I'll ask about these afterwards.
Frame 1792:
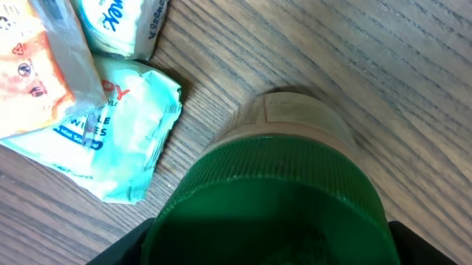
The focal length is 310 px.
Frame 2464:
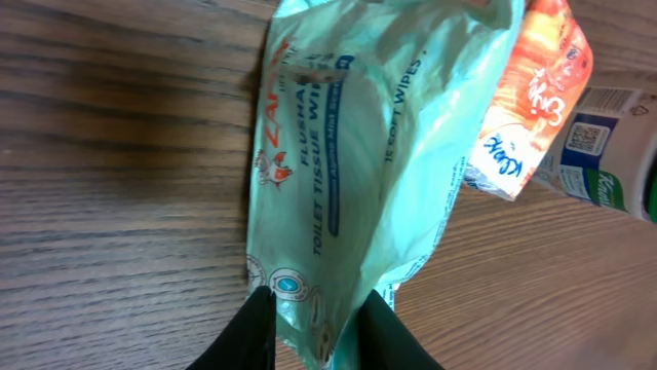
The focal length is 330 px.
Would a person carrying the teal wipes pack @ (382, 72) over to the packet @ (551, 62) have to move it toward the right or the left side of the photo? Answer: Right
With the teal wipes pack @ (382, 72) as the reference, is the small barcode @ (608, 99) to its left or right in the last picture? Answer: Right
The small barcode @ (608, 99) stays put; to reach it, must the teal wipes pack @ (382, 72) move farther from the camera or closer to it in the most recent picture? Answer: Farther
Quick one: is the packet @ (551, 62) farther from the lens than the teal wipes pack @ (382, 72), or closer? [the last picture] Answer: Farther
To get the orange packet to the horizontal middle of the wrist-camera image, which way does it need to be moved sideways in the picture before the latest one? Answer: Right
